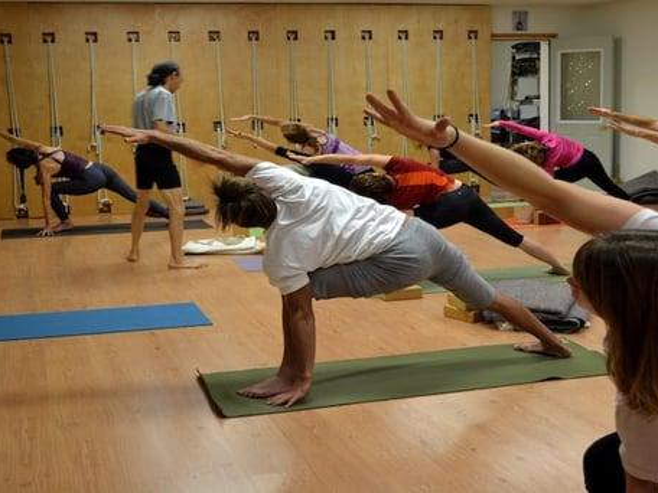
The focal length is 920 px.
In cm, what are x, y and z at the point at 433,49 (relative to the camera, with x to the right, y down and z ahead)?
(122, -230, 1073)

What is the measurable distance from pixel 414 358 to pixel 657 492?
2505mm

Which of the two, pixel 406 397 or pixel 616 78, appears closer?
pixel 406 397

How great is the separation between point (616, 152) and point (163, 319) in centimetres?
788

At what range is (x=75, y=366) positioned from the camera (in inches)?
160

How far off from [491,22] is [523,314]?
306 inches

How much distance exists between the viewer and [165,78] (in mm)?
6341

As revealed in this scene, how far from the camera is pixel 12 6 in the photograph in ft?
31.3

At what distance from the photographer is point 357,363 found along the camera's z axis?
157 inches

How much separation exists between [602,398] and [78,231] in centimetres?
613

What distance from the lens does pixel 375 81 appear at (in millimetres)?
10607

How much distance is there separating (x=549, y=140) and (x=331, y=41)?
13.6ft

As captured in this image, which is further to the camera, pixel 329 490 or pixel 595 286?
pixel 329 490

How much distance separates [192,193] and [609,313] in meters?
9.17

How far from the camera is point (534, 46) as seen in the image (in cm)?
1345

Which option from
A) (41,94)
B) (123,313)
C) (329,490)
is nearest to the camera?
(329,490)

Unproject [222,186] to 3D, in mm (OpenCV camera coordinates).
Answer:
(-387, -218, 3353)

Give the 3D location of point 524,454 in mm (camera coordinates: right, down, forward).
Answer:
(625, 667, 2937)

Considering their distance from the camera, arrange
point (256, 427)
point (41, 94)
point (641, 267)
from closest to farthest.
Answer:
point (641, 267) < point (256, 427) < point (41, 94)

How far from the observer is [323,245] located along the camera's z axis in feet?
11.1

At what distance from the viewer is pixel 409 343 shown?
4322mm

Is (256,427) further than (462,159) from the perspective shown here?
Yes

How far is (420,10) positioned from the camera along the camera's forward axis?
418 inches
